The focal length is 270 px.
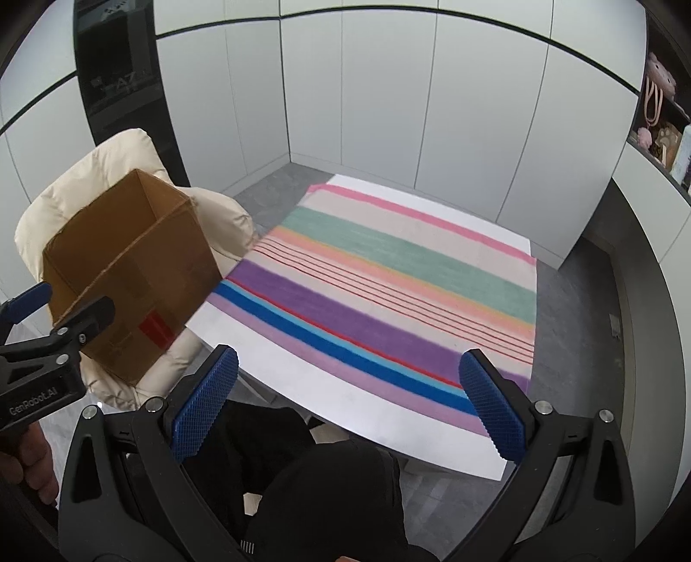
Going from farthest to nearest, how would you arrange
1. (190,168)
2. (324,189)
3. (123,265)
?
(190,168) → (324,189) → (123,265)

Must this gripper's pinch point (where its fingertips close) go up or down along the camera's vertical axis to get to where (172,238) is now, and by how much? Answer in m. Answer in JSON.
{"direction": "up", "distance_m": 0.087}

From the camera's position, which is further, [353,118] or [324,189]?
[353,118]

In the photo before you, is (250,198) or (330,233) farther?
(250,198)

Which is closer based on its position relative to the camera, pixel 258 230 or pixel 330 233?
pixel 330 233

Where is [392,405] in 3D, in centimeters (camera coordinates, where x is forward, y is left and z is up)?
(31.7, -6.1, -17.6)

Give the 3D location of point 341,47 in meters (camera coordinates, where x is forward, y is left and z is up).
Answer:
(0.966, 0.025, 1.105)

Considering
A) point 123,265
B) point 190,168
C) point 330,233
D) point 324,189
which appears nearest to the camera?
point 123,265

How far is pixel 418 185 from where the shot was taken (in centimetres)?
130.6

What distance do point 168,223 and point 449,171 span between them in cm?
119.3

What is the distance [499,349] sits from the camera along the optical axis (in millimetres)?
365

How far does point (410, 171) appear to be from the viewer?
127.3cm

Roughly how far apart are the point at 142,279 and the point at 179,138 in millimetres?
1024

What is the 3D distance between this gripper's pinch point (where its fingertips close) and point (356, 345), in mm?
258

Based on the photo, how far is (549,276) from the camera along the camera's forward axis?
3.478ft

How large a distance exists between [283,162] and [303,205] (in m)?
1.246

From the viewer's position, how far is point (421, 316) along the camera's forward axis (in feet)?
1.339

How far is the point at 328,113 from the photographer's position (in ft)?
4.240

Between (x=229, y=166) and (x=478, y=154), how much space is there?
1280mm

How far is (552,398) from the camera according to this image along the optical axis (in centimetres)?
68.3

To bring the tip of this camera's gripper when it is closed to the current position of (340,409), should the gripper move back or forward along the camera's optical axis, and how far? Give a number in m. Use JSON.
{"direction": "forward", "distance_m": 0.186}

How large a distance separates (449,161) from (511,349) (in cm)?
101.7

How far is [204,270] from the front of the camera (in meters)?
0.432

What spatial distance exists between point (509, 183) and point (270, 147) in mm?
1364

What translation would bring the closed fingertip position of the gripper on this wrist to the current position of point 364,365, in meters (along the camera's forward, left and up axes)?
(0.227, -0.024, -0.093)

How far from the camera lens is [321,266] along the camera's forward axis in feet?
1.553

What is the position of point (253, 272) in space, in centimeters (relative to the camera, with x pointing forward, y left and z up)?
(46.3, 16.9, 0.0)
